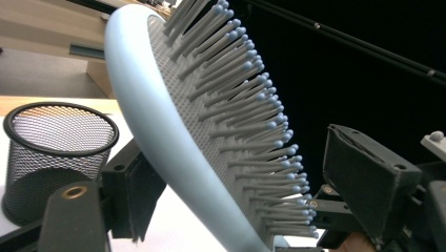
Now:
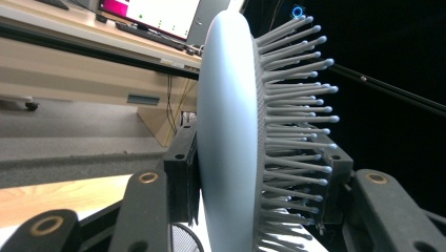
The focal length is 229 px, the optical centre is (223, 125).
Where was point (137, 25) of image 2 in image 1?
out of view
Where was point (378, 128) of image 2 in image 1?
[328, 76]
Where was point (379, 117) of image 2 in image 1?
[329, 64]
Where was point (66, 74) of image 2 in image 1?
out of view
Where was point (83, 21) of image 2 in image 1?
out of view
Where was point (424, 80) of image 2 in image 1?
[369, 25]
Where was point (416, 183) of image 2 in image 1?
[357, 124]
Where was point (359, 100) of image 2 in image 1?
[312, 49]
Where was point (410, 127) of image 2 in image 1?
[355, 72]
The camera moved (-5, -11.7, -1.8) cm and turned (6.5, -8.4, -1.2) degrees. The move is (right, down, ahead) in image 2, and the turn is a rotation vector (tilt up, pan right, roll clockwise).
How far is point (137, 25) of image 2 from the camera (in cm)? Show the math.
In image 1: out of view, so can't triangulate
Estimated depth ~ 153.0 cm
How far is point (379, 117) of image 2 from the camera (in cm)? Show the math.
In image 1: (329, 64)
Lens distortion: small
Corrected for the turn = (329, 64) rotated by (-6.5, 8.4, 1.2) degrees = (371, 90)
Shift in y = 90 - 117 = -27 px
Pixels from centre = 90 - 125 = -35 px
Depth = (focal length * move down - pixels from centre * move ahead) / shift = (229 * (-11.7) - (-35) * (-1.8)) / (-27) = (-2679.3 - 63) / (-27) = -2742.3 / (-27) = 101.6 cm
